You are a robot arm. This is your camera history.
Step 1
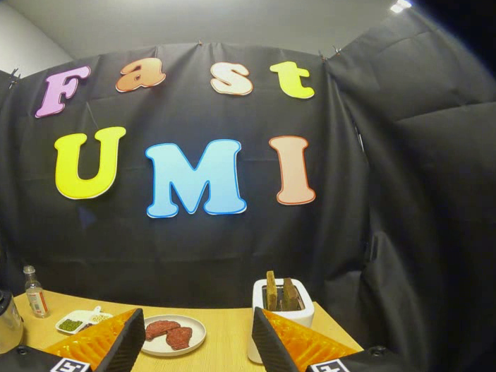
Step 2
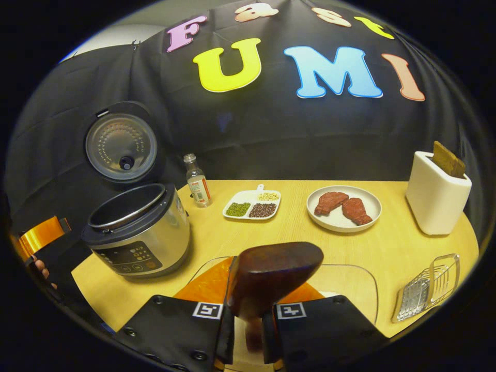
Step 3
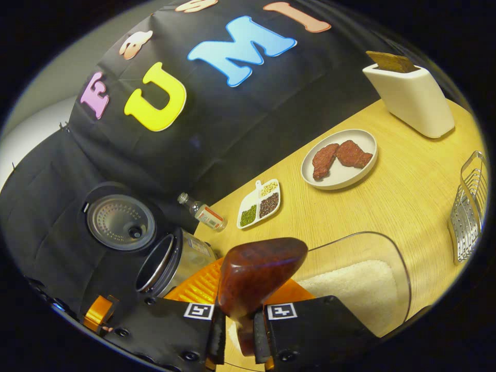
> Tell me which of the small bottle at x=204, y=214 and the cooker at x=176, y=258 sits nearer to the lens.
The cooker, I think.
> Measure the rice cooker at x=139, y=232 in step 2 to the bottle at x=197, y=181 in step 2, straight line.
I get 0.328 m.
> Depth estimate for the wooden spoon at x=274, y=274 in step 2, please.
0.050 m from the camera.
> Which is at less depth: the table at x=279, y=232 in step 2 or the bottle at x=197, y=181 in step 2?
The nearer one is the table.
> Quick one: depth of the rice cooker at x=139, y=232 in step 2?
I'd say 0.205 m.
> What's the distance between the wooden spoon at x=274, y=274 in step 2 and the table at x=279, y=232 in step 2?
Roughly 0.344 m.
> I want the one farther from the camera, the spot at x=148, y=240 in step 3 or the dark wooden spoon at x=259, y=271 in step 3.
The spot at x=148, y=240 in step 3 is more distant.
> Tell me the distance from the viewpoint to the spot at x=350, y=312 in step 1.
Estimated at 0.739 m.
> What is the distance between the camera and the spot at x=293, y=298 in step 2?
It's roughly 0.075 m from the lens.
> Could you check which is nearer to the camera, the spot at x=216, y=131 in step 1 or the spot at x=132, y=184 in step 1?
The spot at x=132, y=184 in step 1 is closer to the camera.
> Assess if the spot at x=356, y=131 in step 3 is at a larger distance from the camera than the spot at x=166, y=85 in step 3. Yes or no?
No
